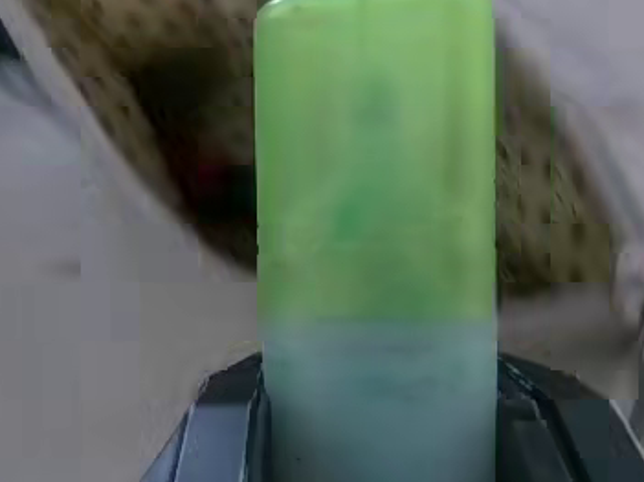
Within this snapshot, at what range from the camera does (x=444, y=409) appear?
0.07 metres

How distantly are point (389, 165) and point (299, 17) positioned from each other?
0.02 metres

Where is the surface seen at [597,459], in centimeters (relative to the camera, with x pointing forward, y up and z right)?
(6.5, -2.0, 2.5)

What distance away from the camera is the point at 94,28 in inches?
7.91

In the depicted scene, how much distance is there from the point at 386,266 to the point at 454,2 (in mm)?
28

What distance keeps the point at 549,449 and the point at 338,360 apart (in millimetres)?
22

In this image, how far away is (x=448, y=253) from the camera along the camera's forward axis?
7.4 centimetres

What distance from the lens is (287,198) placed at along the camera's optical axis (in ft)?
0.26

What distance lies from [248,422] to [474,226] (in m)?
0.03

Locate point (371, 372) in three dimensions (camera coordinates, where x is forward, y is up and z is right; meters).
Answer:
(0.073, -0.013, 0.005)

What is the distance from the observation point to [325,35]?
78 millimetres

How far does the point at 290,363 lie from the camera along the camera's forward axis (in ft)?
0.25

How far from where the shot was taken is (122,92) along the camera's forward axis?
20.8cm

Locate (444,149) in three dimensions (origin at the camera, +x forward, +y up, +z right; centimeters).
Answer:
(7.6, 0.9, 1.3)

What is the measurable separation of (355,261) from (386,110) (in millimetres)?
16

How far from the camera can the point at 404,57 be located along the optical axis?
0.252ft

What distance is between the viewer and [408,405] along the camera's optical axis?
7.2 centimetres
